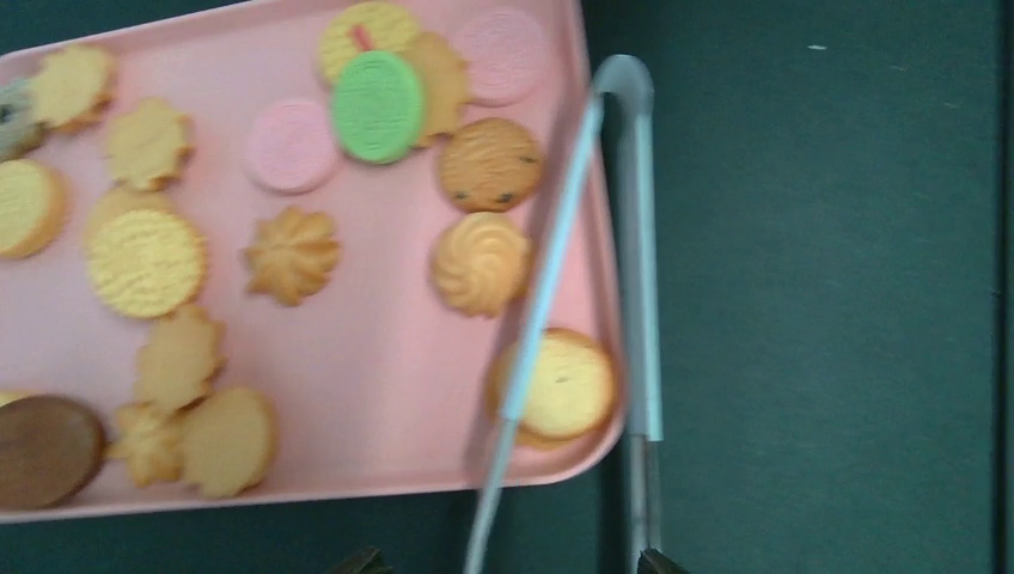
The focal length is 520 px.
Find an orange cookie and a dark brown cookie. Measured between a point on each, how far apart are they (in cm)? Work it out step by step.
Orange cookie: at (490, 158), depth ~ 20.9 cm
Dark brown cookie: at (50, 427), depth ~ 20.3 cm
Gap across the image ~ 20.4 cm
Depth gap = 20.9 - 20.3 = 0.6 cm
Total distance = sqrt(gap across the image**2 + depth gap**2) = sqrt(20.4**2 + 0.6**2) = 20.4 cm
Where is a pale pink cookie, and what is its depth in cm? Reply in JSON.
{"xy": [289, 142], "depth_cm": 22.7}
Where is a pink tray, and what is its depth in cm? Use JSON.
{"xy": [367, 361], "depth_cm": 20.9}
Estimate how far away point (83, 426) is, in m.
0.207
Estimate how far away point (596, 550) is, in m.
0.186
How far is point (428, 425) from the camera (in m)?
0.201
